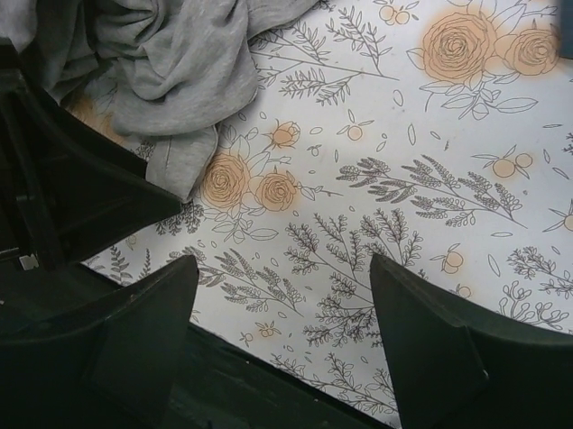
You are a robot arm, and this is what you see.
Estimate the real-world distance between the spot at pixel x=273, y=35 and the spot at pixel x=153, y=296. Around 207 millimeters
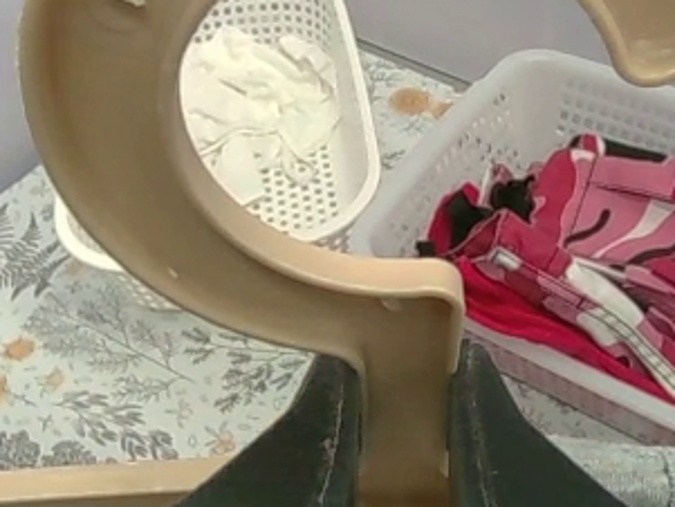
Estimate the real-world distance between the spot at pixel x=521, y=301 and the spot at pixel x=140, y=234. Around 424 millimeters
